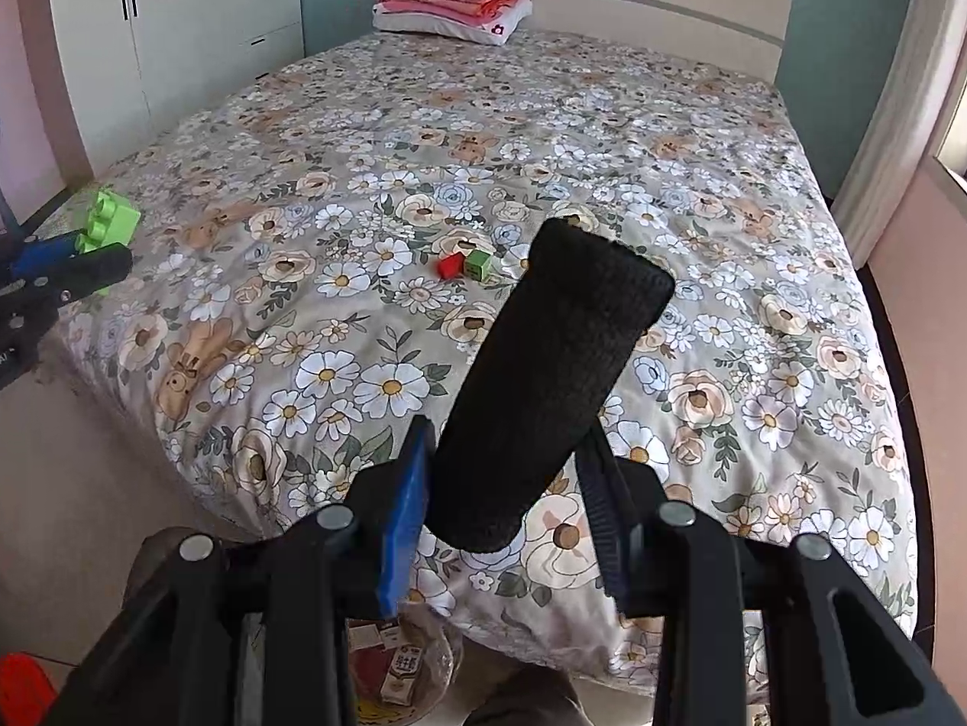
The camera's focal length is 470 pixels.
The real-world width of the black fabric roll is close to 0.030 m.
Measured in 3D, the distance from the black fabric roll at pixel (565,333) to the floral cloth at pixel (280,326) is 0.556 m.
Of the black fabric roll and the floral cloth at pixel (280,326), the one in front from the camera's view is the black fabric roll.
